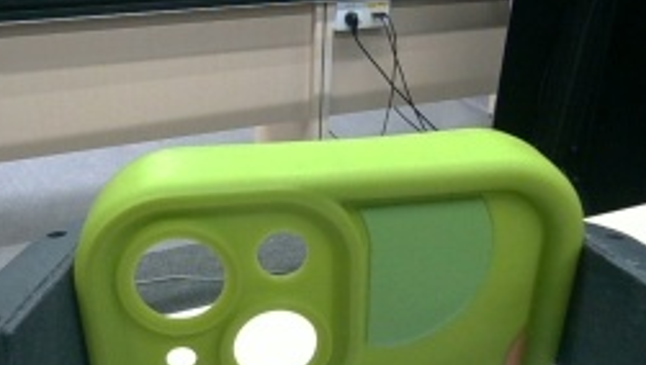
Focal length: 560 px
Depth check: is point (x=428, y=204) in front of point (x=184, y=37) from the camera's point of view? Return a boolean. True
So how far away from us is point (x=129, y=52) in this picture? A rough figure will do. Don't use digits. Five feet.
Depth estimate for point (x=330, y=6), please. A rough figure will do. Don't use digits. Five feet.
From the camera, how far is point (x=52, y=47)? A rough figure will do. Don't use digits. Five feet.
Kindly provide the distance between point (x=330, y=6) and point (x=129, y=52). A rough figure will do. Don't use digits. Two feet.
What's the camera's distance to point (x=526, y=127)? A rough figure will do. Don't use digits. Five feet.
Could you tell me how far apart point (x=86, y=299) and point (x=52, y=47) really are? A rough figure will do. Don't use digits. Five feet.
